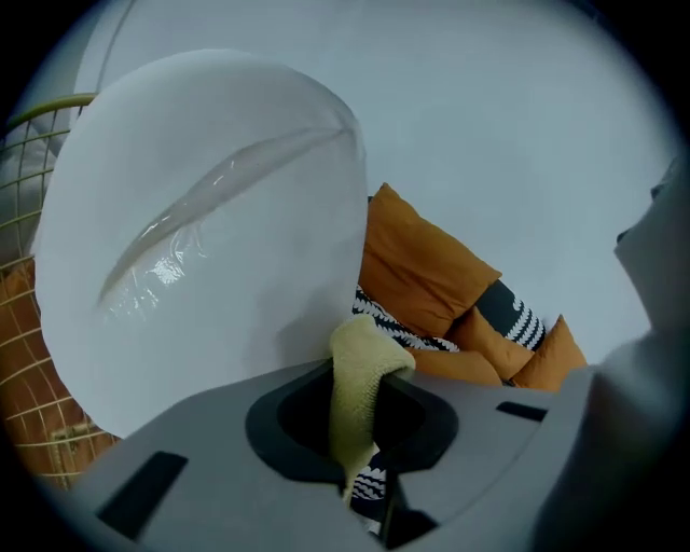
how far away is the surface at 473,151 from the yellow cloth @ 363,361 794 mm.
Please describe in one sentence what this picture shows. A wrist-mounted or hand-held gripper has a pale yellow cloth between its jaws, with a rounded white object, orange and black-and-white patterned fabric items, and a yellow wire basket visible around it on a white surface.
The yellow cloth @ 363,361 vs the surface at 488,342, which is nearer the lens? The yellow cloth @ 363,361.
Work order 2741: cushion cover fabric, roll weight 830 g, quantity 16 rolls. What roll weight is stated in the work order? 830 g
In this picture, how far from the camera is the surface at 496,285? 486 mm.
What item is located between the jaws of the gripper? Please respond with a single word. Cloth
